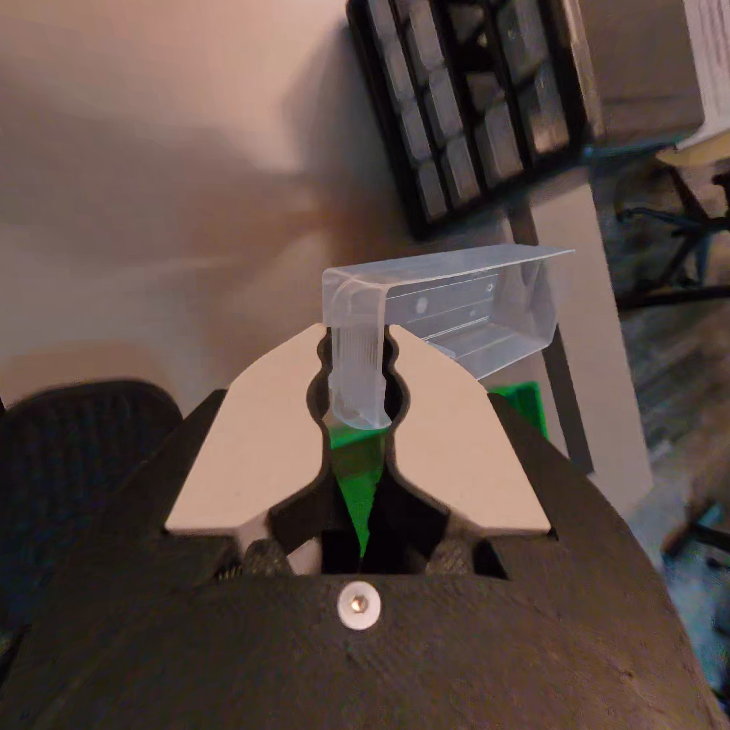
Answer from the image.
Depth comparison between the point at column 295, row 469 and the cabinet at pixel column 470, row 73: which is farther? Answer in a sentence.
=> That would be the cabinet at pixel column 470, row 73.
is the point at column 669, row 562 more distant from the lens than the point at column 255, row 420
=> Yes
Compute the depth of the point at column 563, row 260 in camera coordinates. (in centimetres) Tell me briefly.
=> About 54.5 cm from the camera.
whether the point at column 618, row 504 is farther from the viewer than the point at column 176, row 500
=> Yes
Report the point-to-point distance between the cabinet at pixel column 470, row 73 and the point at column 44, row 18. (in centimetres) Tell me briefly.
=> About 34.6 cm.
